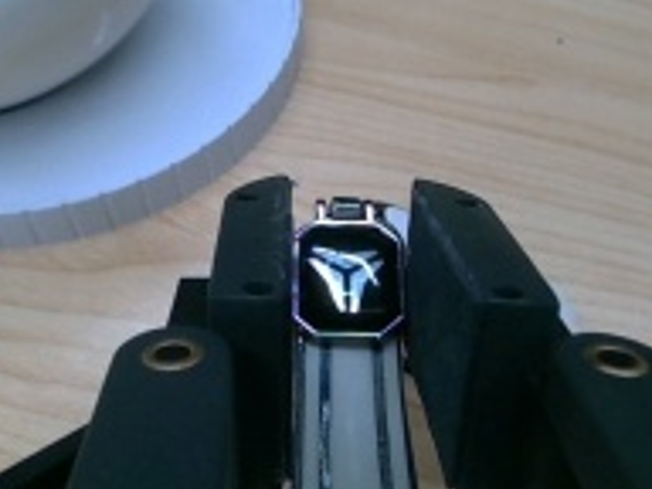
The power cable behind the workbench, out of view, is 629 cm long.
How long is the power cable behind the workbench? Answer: The power cable is 629 cm long.
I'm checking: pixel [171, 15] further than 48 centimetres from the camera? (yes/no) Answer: no
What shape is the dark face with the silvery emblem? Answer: Rectangular with cut corners
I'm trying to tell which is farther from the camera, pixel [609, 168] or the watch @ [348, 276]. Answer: pixel [609, 168]
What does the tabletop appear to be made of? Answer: Wood or wood-look laminate
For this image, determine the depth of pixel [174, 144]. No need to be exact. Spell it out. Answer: twenty centimetres
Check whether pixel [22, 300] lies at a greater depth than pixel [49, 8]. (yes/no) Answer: yes
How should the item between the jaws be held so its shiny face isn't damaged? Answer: Gently, by its sides
